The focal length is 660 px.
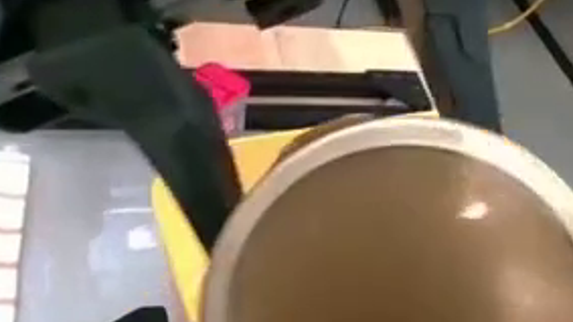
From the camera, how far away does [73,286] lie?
1.620 ft

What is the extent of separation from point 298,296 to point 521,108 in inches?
91.89

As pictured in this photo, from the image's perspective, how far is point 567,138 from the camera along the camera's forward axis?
86.10 inches

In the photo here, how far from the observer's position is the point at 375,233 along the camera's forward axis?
0.096 m

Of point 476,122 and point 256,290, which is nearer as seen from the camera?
point 256,290

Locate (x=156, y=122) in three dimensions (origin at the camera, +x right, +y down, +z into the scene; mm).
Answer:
(-30, -9, 156)

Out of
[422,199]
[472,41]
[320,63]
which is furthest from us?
[320,63]

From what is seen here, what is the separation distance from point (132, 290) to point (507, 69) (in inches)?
86.73

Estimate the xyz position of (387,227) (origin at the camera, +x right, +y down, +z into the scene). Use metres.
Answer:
(0.015, 0.010, 0.095)

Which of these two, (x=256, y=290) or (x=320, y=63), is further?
(x=320, y=63)

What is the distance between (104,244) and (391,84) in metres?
0.351

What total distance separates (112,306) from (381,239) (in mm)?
426

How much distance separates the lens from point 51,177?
56.9 centimetres

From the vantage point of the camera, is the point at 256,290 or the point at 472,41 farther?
the point at 472,41

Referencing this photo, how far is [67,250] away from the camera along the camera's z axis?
0.516 m

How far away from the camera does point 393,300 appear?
96mm

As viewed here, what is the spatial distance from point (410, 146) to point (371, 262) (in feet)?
0.059

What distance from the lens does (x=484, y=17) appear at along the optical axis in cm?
15.2

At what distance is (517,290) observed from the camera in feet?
0.303

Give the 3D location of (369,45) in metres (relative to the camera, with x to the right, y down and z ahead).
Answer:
(0.100, -0.135, 0.787)

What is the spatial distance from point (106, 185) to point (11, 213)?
0.260 ft

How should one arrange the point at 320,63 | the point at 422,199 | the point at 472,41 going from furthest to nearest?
the point at 320,63, the point at 472,41, the point at 422,199

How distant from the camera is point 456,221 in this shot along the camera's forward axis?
94 millimetres
